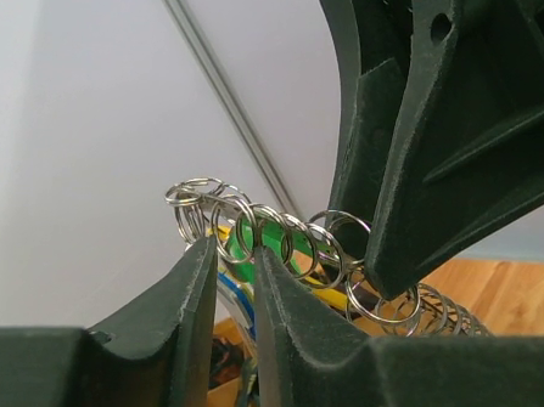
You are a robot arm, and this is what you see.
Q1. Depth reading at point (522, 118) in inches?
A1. 6.0 in

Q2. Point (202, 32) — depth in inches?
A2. 36.2 in

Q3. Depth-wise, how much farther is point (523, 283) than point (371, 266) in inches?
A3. 21.7 in

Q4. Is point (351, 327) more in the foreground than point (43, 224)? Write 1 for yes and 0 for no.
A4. 1

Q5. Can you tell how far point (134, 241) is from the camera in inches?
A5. 33.1 in

